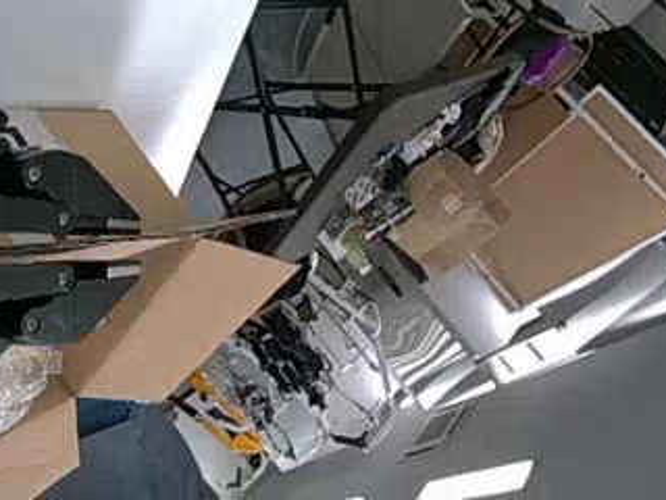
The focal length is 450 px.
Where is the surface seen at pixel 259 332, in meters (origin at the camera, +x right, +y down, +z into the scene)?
(-0.494, 0.547, 2.986)

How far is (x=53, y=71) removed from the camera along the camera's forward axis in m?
0.329

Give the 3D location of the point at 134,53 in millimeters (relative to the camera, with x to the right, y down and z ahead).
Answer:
(-168, -166, 372)

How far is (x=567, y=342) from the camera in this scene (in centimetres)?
418.1

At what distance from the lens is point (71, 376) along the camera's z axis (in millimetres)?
378

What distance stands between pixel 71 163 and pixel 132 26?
269 mm

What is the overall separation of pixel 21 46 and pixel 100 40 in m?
0.058

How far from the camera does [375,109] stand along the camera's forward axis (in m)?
0.798

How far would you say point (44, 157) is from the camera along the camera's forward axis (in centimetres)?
13.2

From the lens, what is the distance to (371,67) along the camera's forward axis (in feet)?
6.859

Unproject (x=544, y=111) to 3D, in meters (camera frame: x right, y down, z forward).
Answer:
(1.251, -0.823, 2.689)

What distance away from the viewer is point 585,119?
260.1 centimetres

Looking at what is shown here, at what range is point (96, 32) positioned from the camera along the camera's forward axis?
0.331 m

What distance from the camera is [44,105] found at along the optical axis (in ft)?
1.133
